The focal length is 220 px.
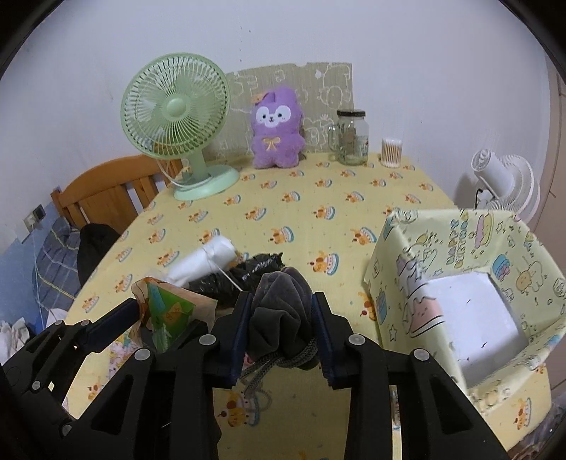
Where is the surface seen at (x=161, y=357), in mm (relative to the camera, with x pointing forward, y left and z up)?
(68, 47, -45)

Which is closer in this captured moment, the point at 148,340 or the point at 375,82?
the point at 148,340

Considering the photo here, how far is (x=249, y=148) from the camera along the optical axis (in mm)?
613

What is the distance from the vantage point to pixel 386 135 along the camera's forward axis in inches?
21.31

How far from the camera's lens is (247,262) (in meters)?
0.229

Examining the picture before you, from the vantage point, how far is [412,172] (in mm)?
455

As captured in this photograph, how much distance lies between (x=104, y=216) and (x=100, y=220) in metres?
0.062

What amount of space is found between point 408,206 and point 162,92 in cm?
48.7

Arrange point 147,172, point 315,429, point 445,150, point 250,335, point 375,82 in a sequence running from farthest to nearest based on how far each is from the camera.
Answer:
point 147,172 > point 445,150 > point 375,82 > point 315,429 > point 250,335

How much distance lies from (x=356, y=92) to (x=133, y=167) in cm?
77.1

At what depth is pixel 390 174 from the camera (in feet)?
1.482

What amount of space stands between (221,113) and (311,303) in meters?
0.405

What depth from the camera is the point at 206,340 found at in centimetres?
7.6

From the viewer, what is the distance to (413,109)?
0.470 metres

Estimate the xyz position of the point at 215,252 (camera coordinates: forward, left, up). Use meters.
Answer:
(0.224, 0.070, -0.010)

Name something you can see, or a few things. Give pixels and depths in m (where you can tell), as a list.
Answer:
- white fan [502,184]
- dark gray sock [283,311]: 0.100 m
- gray cord [290,360]
- open box [406,262]: 0.124 m

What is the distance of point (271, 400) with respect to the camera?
0.148 metres

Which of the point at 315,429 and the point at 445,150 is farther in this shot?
the point at 445,150
